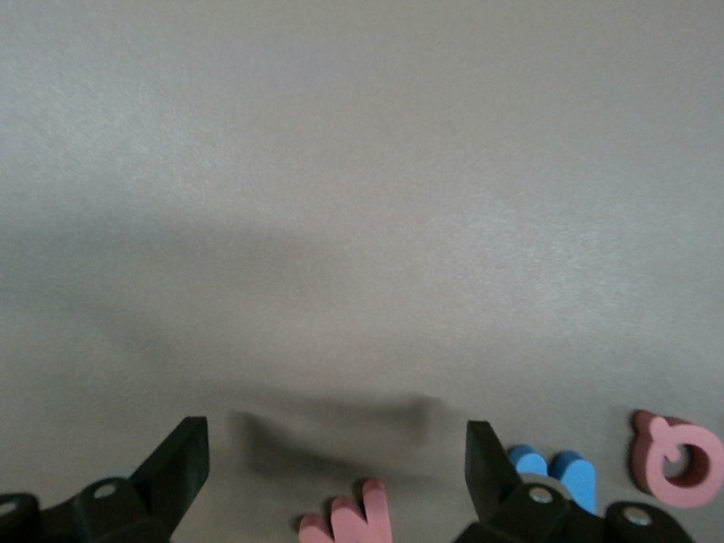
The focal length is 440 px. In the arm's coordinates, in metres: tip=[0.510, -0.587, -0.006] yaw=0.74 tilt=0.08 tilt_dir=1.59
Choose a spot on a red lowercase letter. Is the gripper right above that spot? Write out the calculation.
Red lowercase letter: at (351, 516)
Spot straight below the gripper: (338, 439)
Gap right in the picture ≈ 0.004 m
Gap up in the picture ≈ -0.027 m
Picture right, in the arm's axes = (cos(yaw), sin(yaw)) = (cos(0.74), sin(0.74)) = (0.738, 0.674)
Picture up, in the arm's axes = (-sin(yaw), cos(yaw)) = (-0.674, 0.738)
Move = gap right * picture right + gap up * picture up = 0.004 * (0.738, 0.674) + (-0.027) * (-0.674, 0.738) = (0.021, -0.017) m
New position = tip + move = (0.510, -0.587) + (0.021, -0.017) = (0.531, -0.604) m
Distance to move = sqrt(0.021^2 + (-0.017)^2) = 0.027 m
Lined up (within 0.02 m)? 0.027 >= 0.02, so no
